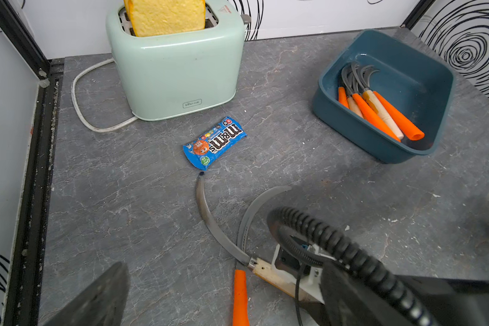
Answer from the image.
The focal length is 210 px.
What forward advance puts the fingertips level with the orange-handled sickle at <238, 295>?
Around 112mm

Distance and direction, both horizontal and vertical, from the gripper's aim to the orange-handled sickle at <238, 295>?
Right by 19mm, down by 213mm

